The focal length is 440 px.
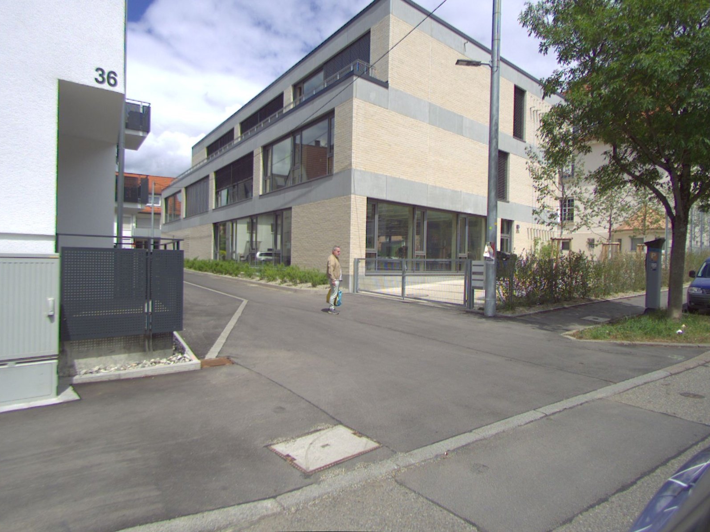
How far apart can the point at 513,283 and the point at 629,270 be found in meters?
8.44

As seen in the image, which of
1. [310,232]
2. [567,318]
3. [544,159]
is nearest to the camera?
[567,318]

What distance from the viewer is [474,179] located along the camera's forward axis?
2214cm

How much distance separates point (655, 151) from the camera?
33.9 feet

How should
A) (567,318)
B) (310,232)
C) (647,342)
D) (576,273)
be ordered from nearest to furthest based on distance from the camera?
(647,342)
(567,318)
(576,273)
(310,232)

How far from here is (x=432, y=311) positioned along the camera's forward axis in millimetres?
11572

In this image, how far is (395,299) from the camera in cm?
1428

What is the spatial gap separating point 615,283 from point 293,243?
42.6 ft

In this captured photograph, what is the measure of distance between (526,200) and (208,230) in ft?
69.8

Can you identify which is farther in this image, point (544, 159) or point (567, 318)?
point (544, 159)

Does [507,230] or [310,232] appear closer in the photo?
[310,232]

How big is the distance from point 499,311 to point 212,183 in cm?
2495

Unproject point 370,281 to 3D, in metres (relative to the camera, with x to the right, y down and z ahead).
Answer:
(0.57, 0.57, 17.27)

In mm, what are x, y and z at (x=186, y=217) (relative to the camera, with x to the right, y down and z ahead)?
(-14517, -4023, 36964)

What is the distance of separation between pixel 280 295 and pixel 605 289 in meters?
11.0

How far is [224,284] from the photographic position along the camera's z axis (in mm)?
19466

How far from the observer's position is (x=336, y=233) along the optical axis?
17.4m

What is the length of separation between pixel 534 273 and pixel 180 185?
34.5 metres

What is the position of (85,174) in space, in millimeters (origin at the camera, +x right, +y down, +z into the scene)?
(-4366, -1430, 6872)

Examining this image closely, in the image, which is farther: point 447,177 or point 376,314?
point 447,177

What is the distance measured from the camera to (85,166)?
688cm

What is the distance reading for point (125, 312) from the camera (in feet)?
16.9

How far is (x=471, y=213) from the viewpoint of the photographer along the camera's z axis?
22.5 m
